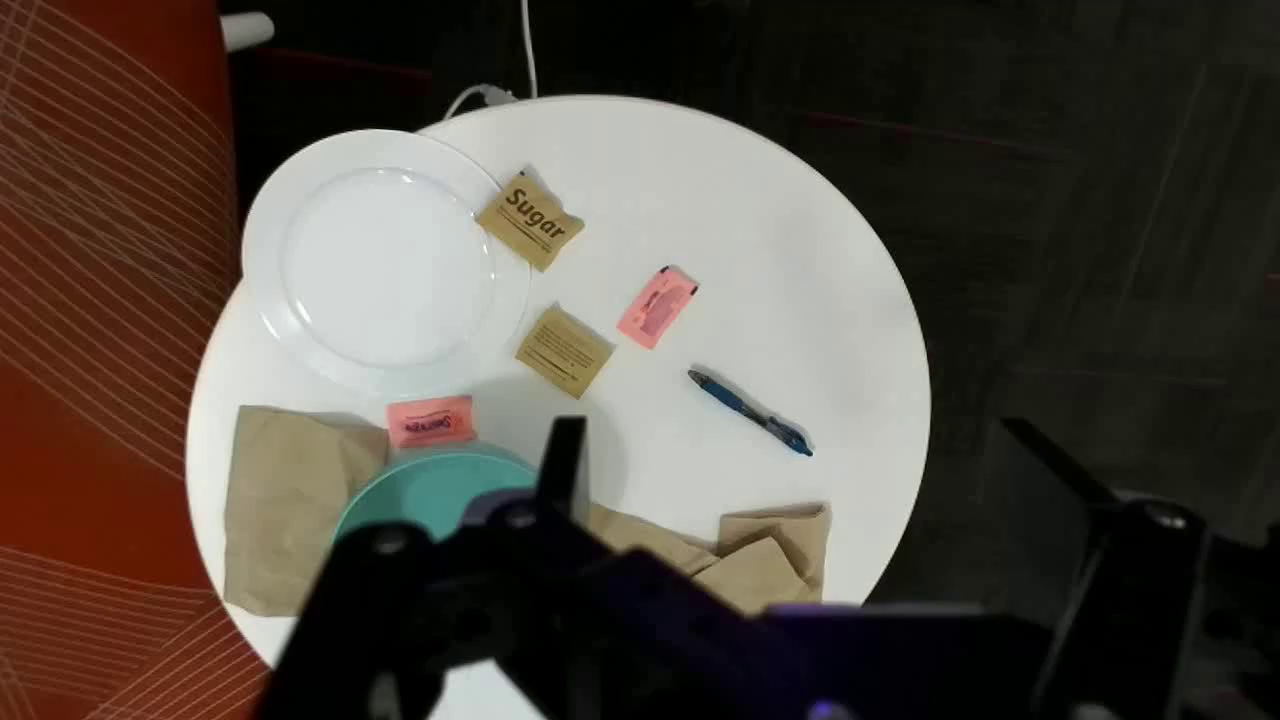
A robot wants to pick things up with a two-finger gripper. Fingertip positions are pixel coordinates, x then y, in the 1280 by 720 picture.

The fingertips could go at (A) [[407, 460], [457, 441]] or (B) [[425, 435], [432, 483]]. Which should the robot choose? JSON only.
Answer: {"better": "B", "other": "too_narrow"}

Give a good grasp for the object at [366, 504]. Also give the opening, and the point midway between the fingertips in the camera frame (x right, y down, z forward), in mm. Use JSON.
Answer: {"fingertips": [[421, 429], [443, 472]], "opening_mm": 39, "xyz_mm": [-157, 65, 540]}

